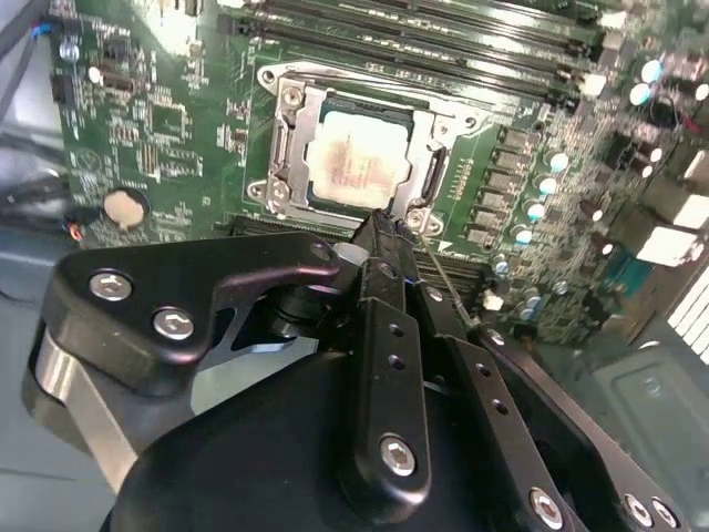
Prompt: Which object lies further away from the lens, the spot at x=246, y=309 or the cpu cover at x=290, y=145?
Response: cpu cover at x=290, y=145

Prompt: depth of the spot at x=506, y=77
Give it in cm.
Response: 19.0

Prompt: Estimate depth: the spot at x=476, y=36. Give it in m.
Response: 0.182

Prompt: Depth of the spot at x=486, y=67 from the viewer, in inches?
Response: 7.4

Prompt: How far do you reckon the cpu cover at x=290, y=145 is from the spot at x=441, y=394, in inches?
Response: 5.9

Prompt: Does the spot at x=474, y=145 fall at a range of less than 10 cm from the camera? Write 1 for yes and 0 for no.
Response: 0

